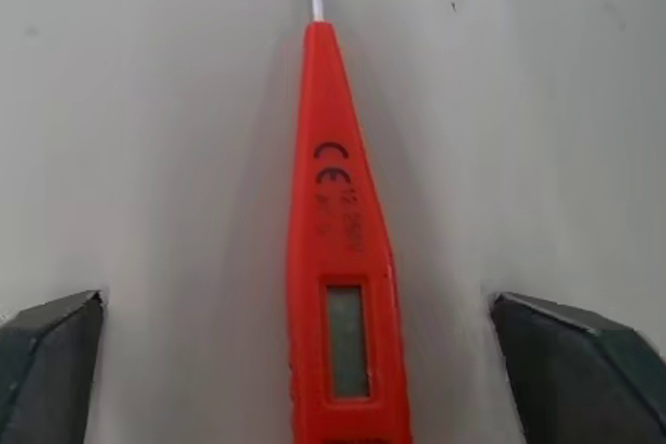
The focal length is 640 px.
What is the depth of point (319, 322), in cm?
9.2
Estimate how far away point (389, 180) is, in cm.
10.8
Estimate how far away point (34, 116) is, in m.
0.112
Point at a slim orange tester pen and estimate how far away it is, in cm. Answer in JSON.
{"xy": [343, 326], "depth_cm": 9.2}
